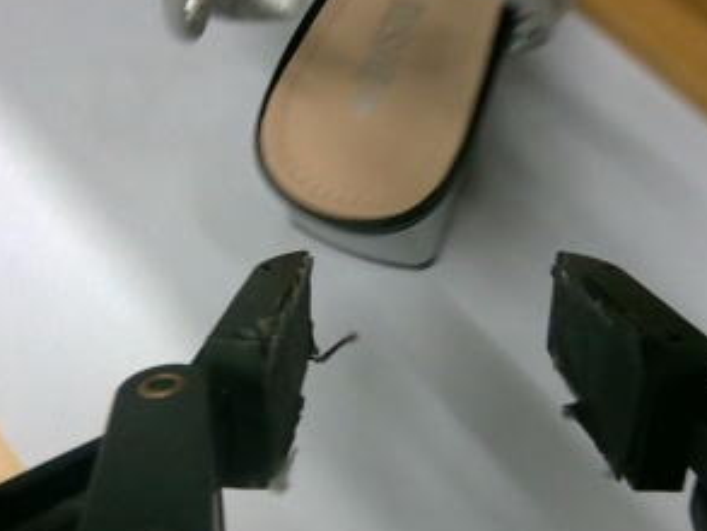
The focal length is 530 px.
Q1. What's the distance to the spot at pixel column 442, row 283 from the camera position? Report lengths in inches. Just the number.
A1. 6.7

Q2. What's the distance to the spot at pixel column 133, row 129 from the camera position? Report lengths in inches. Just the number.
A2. 7.7

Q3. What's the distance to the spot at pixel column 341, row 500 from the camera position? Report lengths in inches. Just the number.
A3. 6.3

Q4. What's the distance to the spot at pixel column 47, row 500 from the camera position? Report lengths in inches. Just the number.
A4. 2.6

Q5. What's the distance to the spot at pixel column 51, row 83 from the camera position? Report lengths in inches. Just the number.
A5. 8.0

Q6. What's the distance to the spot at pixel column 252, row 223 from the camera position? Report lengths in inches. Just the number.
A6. 7.1

